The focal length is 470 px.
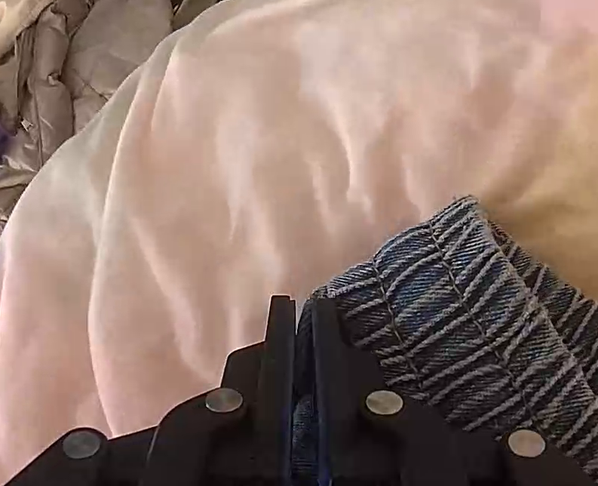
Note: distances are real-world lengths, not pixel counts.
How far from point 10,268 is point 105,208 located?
7.7 centimetres

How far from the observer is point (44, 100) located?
55.7 centimetres

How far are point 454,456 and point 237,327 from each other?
9.0cm

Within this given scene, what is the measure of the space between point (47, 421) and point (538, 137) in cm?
20.5

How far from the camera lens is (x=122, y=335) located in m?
0.160

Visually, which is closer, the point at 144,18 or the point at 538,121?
the point at 538,121

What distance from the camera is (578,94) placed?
116 mm

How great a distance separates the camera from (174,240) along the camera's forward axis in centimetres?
16.6

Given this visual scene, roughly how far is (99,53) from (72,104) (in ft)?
0.274

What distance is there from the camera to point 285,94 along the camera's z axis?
0.175 metres

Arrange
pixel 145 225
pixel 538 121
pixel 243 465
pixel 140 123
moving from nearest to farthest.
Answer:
pixel 243 465
pixel 538 121
pixel 145 225
pixel 140 123

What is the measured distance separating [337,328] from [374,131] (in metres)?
0.074

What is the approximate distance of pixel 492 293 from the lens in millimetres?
103

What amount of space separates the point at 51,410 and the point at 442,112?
0.607 ft

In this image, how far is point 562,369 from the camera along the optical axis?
0.089 meters

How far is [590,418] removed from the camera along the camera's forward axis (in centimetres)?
8.0

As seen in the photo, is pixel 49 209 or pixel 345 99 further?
pixel 49 209

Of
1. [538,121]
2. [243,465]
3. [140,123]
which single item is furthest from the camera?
[140,123]

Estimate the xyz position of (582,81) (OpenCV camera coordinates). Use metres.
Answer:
(0.087, -0.047, 0.115)

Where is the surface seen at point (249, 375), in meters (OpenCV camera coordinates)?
(-0.010, 0.028, 0.094)

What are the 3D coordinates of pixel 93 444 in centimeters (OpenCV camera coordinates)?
(-3.6, 3.6, 7.0)

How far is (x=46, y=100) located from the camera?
558mm
